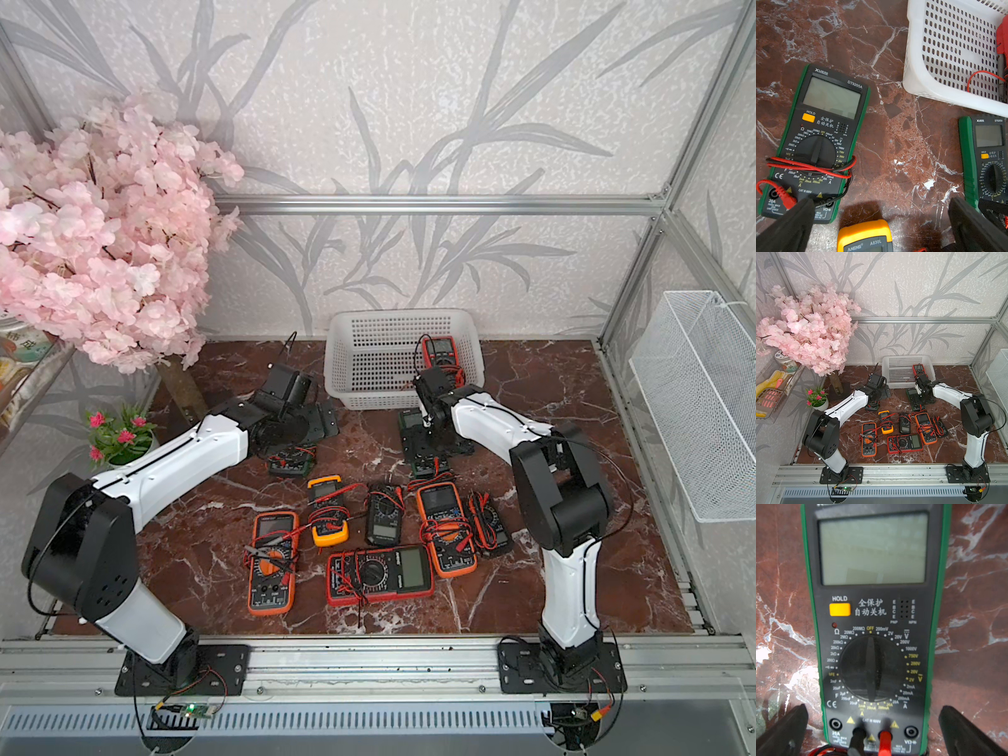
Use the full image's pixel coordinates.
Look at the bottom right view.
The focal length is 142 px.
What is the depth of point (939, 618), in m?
0.109
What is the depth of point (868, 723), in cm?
10.1
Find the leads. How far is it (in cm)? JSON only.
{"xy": [884, 737], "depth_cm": 9.9}
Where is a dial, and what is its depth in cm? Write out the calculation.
Pixel: (871, 668)
Edges: (843, 650), (900, 685)
Apparent span = √((900 - 843)² + (685 - 650)²) = 67 px
True span ≈ 4.3 cm
Depth = focal length · true span / apparent span = 142 · 4.3 / 67 = 9.1 cm
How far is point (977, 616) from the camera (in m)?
0.105
